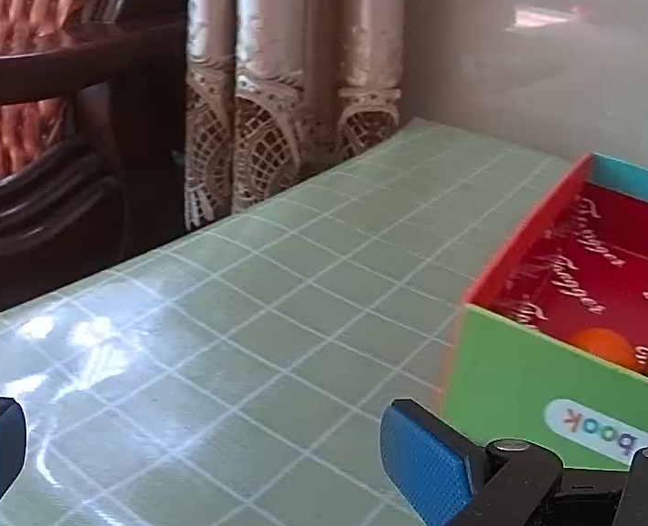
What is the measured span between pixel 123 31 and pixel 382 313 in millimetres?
450

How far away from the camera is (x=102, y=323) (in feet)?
0.999

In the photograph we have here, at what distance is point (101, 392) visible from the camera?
265mm

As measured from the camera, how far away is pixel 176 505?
0.218 metres

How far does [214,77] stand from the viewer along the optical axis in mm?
616

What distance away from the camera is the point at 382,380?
0.958 ft

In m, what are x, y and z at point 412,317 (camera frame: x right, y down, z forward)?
(0.045, 0.027, 0.338)

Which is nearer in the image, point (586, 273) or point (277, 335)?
point (277, 335)

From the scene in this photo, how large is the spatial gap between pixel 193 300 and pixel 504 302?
150 millimetres

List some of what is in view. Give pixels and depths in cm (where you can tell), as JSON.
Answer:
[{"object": "small orange", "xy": [604, 348]}, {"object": "red-lined cardboard box", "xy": [524, 376], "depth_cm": 23.5}]

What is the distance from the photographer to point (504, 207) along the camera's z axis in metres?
0.471

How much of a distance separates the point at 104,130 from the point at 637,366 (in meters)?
0.594

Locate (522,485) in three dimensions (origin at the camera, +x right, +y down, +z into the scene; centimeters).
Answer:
(2.9, 3.1, 9.1)

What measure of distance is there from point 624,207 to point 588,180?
30mm

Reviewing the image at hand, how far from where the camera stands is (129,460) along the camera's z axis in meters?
0.235

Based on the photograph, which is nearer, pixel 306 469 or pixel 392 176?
pixel 306 469

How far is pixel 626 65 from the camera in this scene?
1.829 feet

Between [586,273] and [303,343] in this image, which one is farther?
[586,273]
